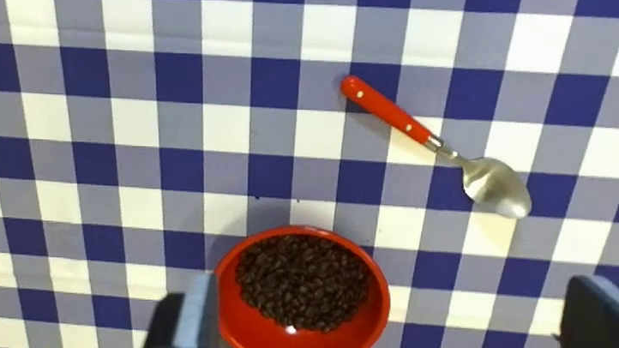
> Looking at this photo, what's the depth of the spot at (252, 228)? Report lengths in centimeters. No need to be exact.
60cm
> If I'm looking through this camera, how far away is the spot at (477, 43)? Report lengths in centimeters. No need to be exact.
52cm
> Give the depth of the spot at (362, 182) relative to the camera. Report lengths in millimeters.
570mm
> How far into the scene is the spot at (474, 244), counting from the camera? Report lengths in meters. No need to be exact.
0.59m
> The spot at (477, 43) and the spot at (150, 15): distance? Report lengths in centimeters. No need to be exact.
26cm
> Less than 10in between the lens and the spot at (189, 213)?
no
